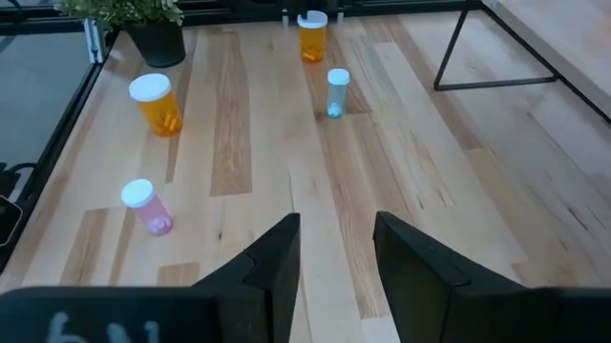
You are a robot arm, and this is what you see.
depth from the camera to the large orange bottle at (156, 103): 13.9 in
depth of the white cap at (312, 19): 18.3 in
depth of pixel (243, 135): 15.6 in
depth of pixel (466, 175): 14.2 in
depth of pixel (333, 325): 10.1 in
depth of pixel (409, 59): 20.3 in
